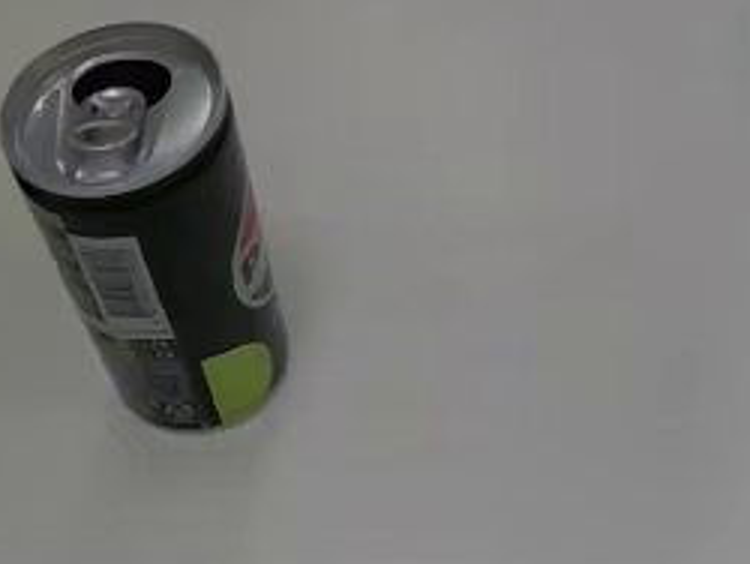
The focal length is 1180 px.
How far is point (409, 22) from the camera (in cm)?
40.6
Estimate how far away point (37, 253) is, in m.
0.381
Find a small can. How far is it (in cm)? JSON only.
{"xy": [136, 169], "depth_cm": 25.4}
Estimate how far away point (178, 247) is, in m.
0.268
